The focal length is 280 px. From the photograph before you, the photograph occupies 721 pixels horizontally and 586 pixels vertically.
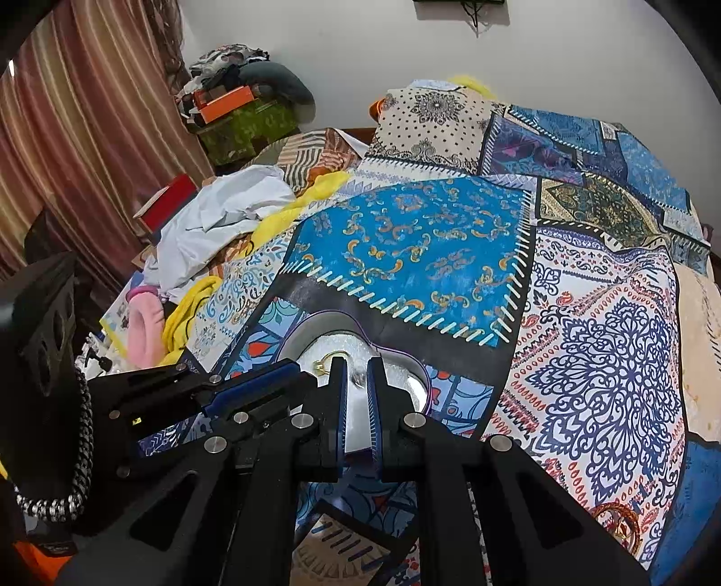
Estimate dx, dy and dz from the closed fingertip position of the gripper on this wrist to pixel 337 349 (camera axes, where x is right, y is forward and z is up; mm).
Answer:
(-10, 54, 3)

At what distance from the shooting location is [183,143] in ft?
4.116

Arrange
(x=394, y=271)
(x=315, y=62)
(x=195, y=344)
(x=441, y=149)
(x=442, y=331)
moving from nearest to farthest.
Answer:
(x=442, y=331)
(x=394, y=271)
(x=195, y=344)
(x=441, y=149)
(x=315, y=62)

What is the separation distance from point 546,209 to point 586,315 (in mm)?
189

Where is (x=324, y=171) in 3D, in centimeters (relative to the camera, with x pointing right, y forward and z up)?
(-8.4, 81.9, 40.1)

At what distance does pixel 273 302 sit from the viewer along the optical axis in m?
0.234

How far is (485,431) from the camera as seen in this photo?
0.130 meters

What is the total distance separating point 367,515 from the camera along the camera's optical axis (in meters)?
0.119

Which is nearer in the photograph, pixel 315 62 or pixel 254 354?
pixel 254 354

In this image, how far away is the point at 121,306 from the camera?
660mm

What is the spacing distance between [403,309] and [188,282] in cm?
56.9

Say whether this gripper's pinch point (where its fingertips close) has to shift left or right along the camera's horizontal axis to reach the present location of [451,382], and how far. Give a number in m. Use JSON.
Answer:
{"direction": "right", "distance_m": 0.066}

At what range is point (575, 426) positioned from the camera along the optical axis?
0.314 ft

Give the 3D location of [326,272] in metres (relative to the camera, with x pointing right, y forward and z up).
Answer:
(-0.021, 0.238, 0.022)

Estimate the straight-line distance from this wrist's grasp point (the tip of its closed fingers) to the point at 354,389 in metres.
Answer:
0.037

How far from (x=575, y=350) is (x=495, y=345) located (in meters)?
0.061

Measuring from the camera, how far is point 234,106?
1.063 metres

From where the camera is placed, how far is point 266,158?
0.956 meters

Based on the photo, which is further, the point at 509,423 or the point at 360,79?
the point at 360,79

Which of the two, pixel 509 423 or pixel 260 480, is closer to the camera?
pixel 260 480

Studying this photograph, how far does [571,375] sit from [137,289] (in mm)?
776

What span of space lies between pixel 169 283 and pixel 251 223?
0.255 meters

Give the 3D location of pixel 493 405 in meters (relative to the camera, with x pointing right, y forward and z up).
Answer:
(0.087, 0.146, -0.066)

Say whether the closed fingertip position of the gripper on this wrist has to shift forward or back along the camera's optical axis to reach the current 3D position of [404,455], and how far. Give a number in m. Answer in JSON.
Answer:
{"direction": "back", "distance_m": 0.062}

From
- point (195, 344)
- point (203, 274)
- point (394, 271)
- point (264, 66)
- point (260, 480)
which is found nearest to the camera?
point (260, 480)

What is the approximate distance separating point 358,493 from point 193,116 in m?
1.744

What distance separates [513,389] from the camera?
0.148m
